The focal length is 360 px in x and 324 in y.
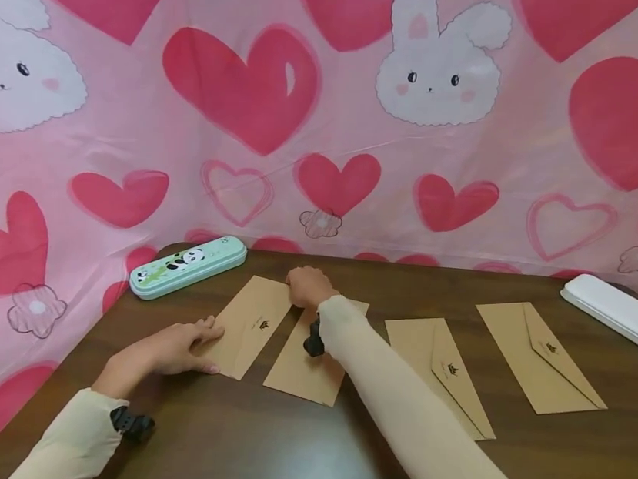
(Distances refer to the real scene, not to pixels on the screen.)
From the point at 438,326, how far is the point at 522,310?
16.9 cm

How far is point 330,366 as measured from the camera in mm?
554

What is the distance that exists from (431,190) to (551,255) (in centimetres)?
29.2

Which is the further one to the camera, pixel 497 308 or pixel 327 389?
pixel 497 308

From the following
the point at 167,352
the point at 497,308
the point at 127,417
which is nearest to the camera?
the point at 127,417

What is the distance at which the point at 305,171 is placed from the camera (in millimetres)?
648

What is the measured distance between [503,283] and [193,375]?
601 millimetres

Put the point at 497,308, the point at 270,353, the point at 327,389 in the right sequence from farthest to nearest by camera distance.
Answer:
the point at 497,308 → the point at 270,353 → the point at 327,389

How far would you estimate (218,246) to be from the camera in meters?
0.749

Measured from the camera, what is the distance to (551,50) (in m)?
0.460

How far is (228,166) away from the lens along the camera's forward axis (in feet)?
2.204

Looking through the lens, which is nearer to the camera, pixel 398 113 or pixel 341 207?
pixel 398 113

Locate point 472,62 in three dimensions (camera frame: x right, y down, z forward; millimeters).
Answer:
(215, -276, 480)

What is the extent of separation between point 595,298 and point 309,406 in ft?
1.822

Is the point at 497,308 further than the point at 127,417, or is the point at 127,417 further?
the point at 497,308

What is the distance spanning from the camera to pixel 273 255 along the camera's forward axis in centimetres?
80.3

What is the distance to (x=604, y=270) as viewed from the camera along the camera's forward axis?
2.241 ft

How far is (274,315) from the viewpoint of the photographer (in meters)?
0.647

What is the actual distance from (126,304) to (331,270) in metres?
0.389

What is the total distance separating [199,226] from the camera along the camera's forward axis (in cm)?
78.8

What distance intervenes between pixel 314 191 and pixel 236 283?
25.5 cm

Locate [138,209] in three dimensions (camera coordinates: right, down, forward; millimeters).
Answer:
(-335, -62, 680)

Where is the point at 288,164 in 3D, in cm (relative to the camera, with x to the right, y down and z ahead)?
(-5.5, -15.1, 64.3)
